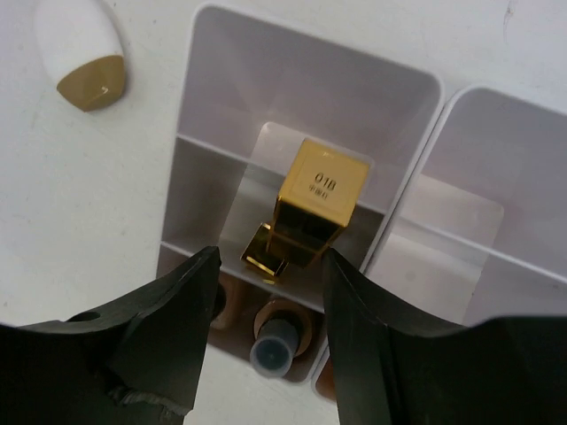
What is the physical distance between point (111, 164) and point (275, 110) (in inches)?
5.58

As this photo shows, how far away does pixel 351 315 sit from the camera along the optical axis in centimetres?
8.7

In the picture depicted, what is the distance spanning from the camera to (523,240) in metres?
0.206

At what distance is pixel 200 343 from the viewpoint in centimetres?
12.0

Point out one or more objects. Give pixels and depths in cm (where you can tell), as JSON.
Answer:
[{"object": "gold lipstick", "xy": [317, 198]}, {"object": "white box", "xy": [300, 88], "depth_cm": 16.3}, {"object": "capped bottle", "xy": [270, 353], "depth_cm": 15.5}]

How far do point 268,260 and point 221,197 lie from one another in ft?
0.211

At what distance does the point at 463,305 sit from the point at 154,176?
24.3 centimetres

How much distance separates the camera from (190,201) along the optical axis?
0.181 m

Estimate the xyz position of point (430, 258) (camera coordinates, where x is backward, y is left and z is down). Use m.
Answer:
(-0.238, -0.101, 0.028)

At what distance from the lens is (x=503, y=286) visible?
0.668 ft

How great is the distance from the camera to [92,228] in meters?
0.272

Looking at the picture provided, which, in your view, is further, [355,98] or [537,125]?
[355,98]

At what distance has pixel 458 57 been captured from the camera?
243mm

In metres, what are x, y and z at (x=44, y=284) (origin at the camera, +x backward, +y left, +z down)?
(-0.275, 0.192, 0.054)

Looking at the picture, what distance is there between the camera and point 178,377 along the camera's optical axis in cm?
9.6

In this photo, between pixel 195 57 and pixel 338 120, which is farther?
pixel 338 120

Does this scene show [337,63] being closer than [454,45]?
Yes

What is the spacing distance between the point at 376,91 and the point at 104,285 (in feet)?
0.801
